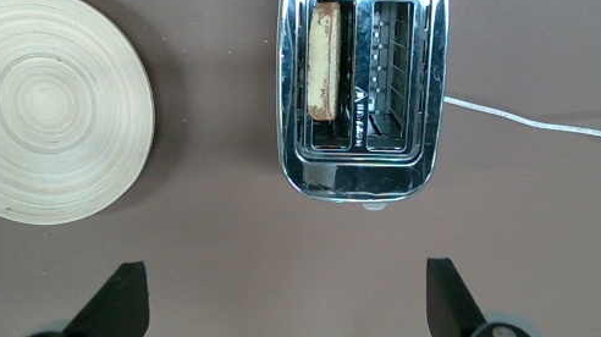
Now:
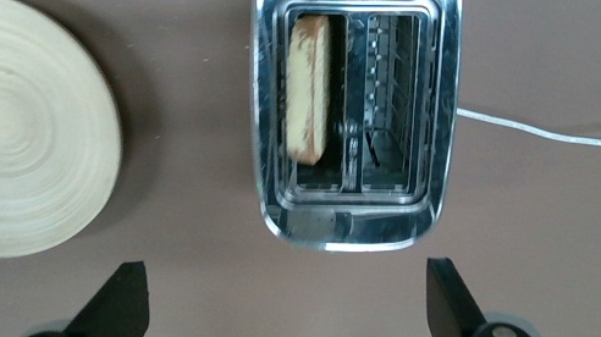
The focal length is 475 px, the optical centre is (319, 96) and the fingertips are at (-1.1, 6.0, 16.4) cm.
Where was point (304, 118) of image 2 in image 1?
[322, 79]
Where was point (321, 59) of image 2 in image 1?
[335, 35]
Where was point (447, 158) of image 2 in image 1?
[438, 121]
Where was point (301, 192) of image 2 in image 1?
[316, 150]
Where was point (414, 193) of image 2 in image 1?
[411, 152]
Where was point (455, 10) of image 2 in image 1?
out of view
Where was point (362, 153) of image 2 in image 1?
[367, 121]
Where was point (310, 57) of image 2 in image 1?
[327, 31]
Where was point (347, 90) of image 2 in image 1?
[355, 63]
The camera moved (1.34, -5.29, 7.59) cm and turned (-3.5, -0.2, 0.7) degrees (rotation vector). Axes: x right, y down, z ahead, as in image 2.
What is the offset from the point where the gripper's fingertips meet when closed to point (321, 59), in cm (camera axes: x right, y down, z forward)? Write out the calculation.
Same point in image 1: (335, 35)
Lens distortion: small
Corrected for the turn = (335, 35) rotated by (3.5, 0.2, -0.7) degrees = (336, 5)
Disparity in y = 5 - 59 = -54 px
Pixels from centre = 5 - 96 = -91 px
Depth = (focal length × move down - pixels from centre × move ahead) / disparity = (475 × (-5.29) - (-91) × 7.59) / (-54) = (-2512.75 - (-690.69)) / (-54) = -1822.06 / (-54) = 33.7 cm
Right of the camera = (x - centre x) × depth / focal length = (321 - 319) × 33.7 / 475 = 0.1 cm
Down from the camera = (y - centre y) × depth / focal length = (59 - 96) × 33.7 / 475 = -2.6 cm
From the fingertips = (right, down, depth) - fingertips = (0.1, -2.6, 33.7) - (-1.1, 6.0, 16.4) = (1.2, -8.6, 17.3) cm
Would the fingertips close on that exact spot? no
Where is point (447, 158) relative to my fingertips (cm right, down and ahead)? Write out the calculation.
Same point in image 1: (438, 121)
Lens distortion: small
Corrected for the turn = (438, 121) rotated by (3.5, 0.2, -0.7) degrees = (440, 91)
Disparity in y = 91 - 158 = -67 px
Pixels from centre = 91 - 96 = -5 px
Depth = (focal length × move down - pixels from centre × move ahead) / disparity = (475 × (-5.29) - (-5) × 7.59) / (-67) = (-2512.75 - (-37.95)) / (-67) = -2474.8 / (-67) = 36.9 cm
Right of the camera = (x - centre x) × depth / focal length = (447 - 319) × 36.9 / 475 = 9.9 cm
Down from the camera = (y - centre y) × depth / focal length = (158 - 96) × 36.9 / 475 = 4.8 cm
From the fingertips = (right, down, depth) - fingertips = (9.9, 4.8, 36.9) - (-1.1, 6.0, 16.4) = (11.0, -1.2, 20.5) cm
Would the fingertips close on that exact spot? no
